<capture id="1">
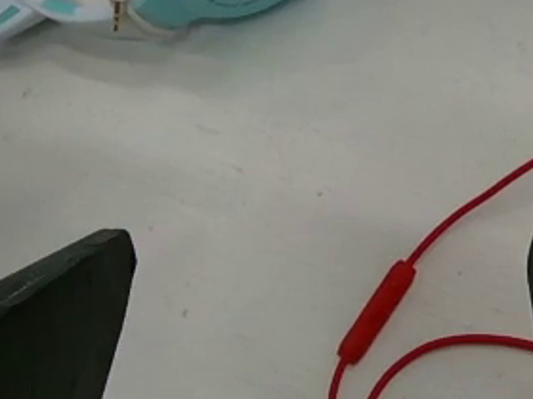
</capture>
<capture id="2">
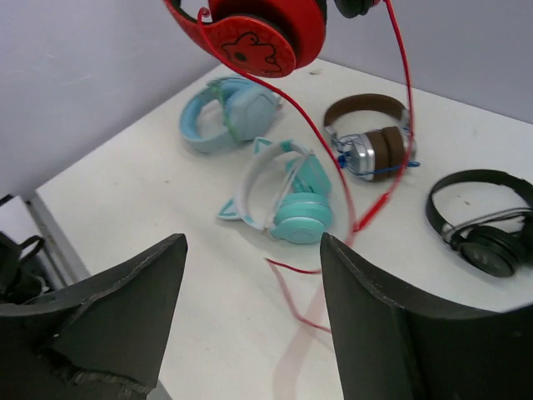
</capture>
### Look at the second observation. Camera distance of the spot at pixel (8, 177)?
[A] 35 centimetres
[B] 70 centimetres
B

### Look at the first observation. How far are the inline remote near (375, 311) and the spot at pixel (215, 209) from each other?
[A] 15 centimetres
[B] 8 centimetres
B

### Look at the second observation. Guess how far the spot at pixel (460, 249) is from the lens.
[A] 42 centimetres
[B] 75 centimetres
A

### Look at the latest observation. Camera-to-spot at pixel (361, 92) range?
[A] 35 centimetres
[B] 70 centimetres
B

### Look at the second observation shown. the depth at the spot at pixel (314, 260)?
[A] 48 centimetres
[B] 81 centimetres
A

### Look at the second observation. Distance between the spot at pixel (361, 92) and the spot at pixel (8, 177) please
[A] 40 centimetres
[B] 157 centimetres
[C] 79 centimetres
C

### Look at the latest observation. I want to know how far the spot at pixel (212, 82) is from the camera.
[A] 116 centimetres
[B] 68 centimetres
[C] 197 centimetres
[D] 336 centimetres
B

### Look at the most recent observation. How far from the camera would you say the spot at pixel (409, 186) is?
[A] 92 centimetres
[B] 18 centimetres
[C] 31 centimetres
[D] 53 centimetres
D

